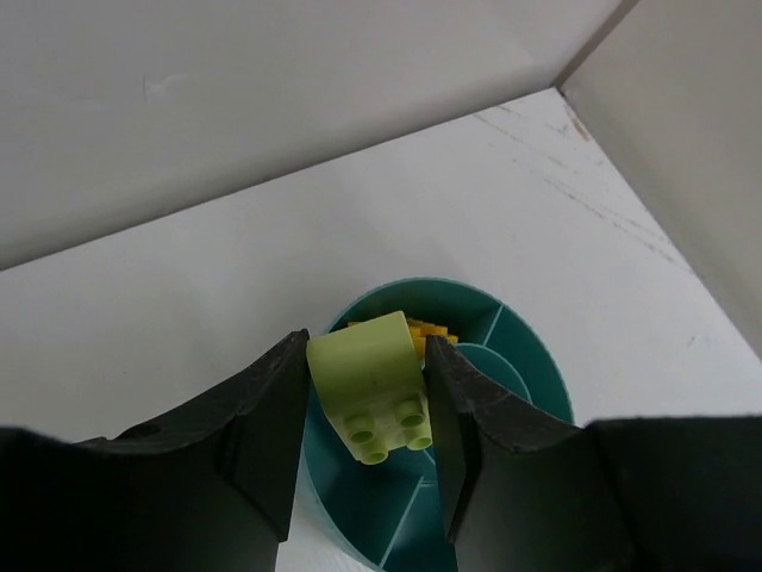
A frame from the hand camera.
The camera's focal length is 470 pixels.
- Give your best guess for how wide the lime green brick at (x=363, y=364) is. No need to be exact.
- 3 centimetres
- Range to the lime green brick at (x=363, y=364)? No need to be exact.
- 14 centimetres
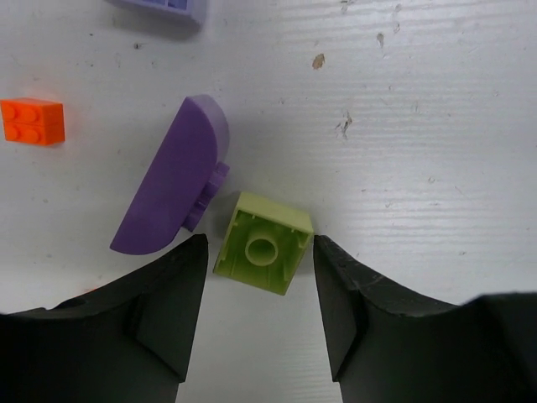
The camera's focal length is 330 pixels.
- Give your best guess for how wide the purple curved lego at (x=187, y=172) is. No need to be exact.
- 3 centimetres
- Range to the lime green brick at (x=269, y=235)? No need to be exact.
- 14 centimetres
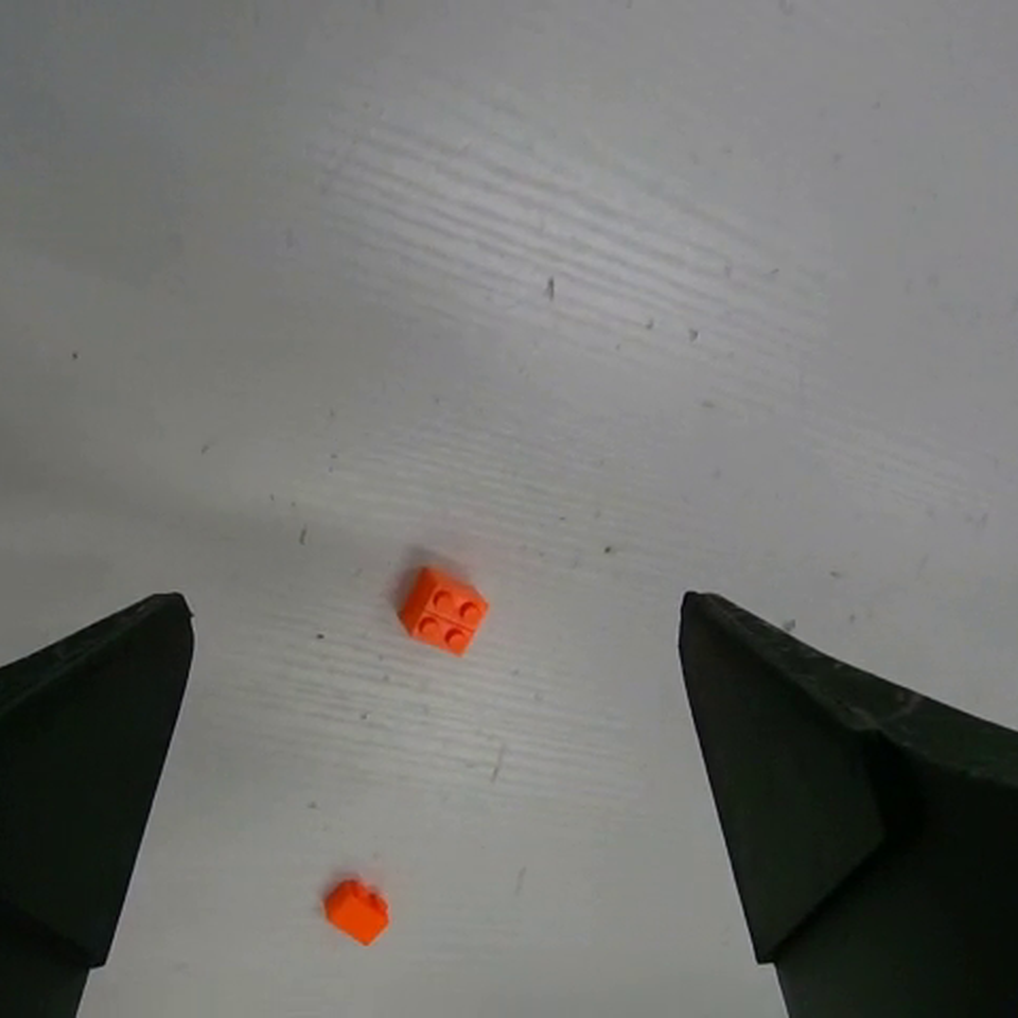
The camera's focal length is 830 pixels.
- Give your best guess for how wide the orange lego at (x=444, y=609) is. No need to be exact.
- 2 centimetres
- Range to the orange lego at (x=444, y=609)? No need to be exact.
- 21 centimetres
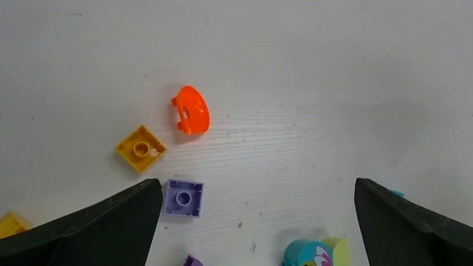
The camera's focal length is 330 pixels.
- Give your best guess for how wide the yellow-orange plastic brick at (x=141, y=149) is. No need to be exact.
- 3 centimetres
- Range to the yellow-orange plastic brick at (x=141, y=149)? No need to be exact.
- 29 centimetres
